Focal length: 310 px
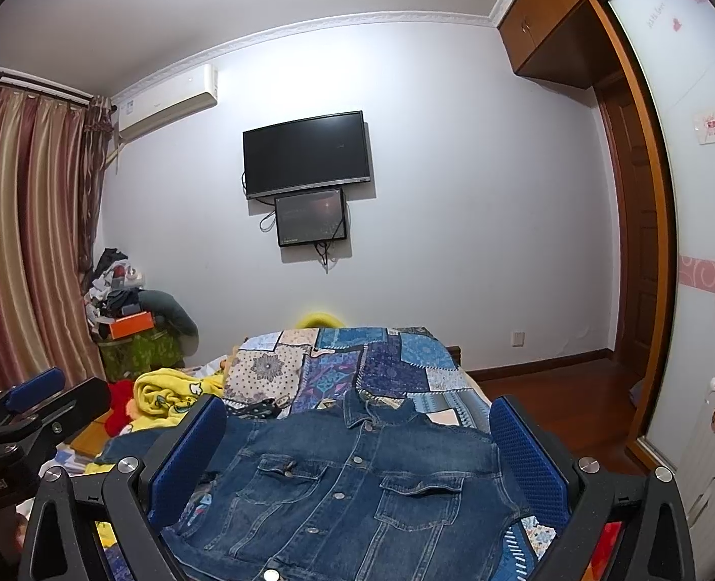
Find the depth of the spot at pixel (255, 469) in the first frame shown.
around 0.47 m
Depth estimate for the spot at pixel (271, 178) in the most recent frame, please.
around 1.64 m
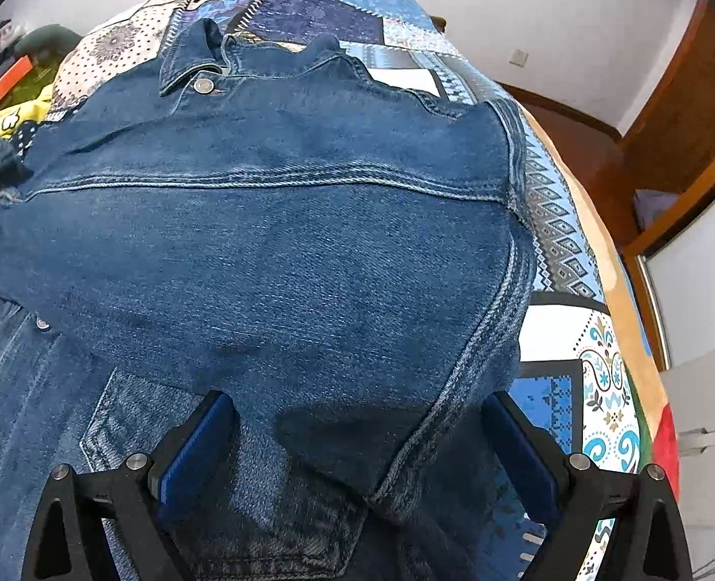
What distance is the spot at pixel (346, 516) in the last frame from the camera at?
around 0.08 m
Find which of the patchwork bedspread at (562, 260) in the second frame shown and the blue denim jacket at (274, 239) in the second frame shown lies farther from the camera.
the patchwork bedspread
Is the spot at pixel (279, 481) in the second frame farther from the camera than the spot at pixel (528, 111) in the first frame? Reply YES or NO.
NO
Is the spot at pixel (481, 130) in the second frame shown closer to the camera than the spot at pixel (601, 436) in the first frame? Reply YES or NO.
YES
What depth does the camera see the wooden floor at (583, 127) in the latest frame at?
around 1.24 m
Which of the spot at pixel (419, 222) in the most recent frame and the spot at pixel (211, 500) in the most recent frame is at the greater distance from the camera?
the spot at pixel (419, 222) in the most recent frame
